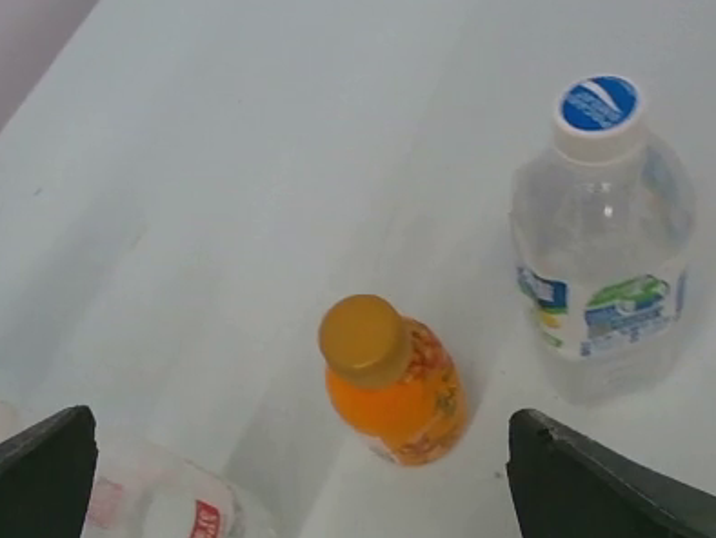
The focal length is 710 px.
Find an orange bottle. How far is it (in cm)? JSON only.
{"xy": [391, 375], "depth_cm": 32.5}
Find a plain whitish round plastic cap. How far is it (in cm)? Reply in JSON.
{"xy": [600, 128], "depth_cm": 23.3}
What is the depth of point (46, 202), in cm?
63.2
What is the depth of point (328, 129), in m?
0.549
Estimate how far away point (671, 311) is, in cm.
31.4
